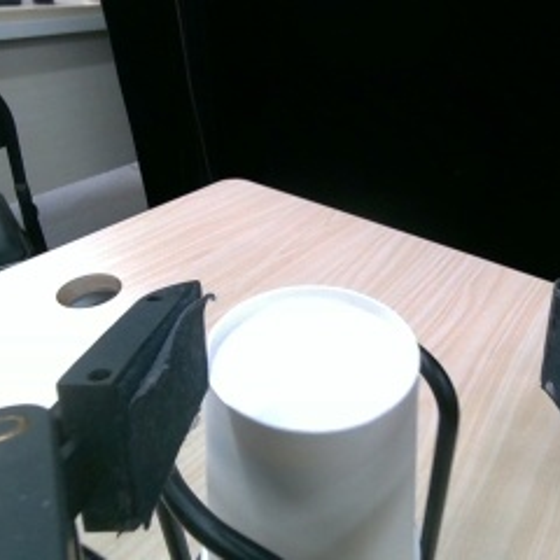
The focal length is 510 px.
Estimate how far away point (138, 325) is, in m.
0.082
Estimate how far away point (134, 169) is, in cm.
178.4
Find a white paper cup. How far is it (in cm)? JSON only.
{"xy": [313, 351], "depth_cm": 14.4}
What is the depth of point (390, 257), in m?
0.468
